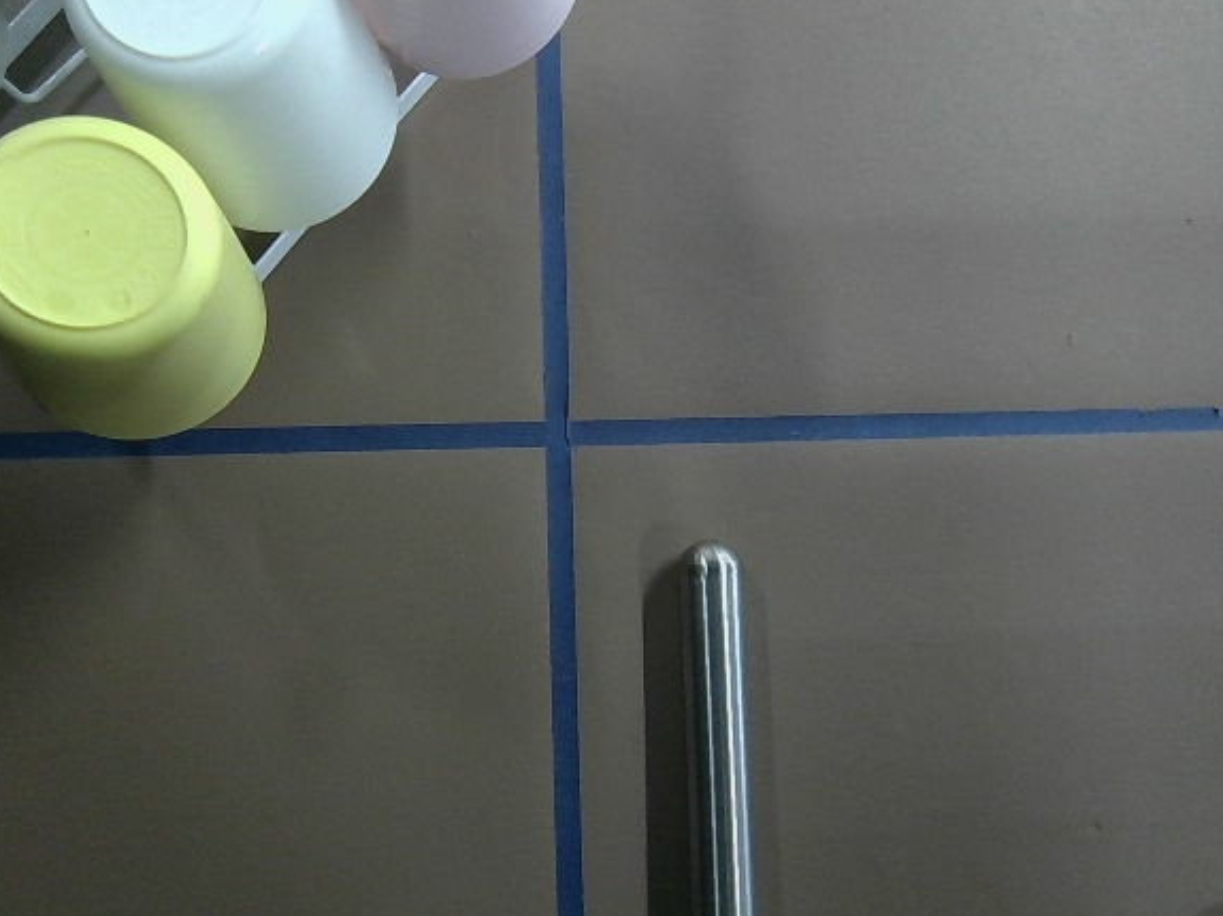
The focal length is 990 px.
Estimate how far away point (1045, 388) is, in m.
0.394
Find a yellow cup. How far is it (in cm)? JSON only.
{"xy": [101, 263], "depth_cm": 22.1}
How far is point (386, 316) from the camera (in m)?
0.380
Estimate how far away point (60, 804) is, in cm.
36.2
